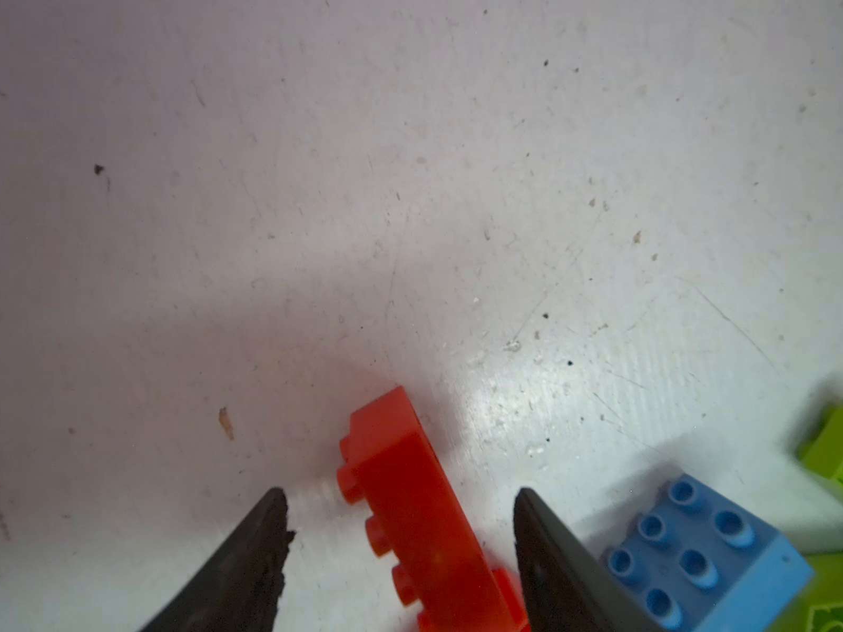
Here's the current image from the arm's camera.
If paper is unrolled rightward across the image from beyond both, which of the blue brick seen at (704, 564) or the red lego seen at (392, 470) vanishes under it second? Answer in JSON.
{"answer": "the blue brick"}

If the blue brick seen at (704, 564) were shoved straight away from the red lego seen at (392, 470), which way would it slide in the camera's view, right or left? Answer in JSON.
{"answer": "right"}

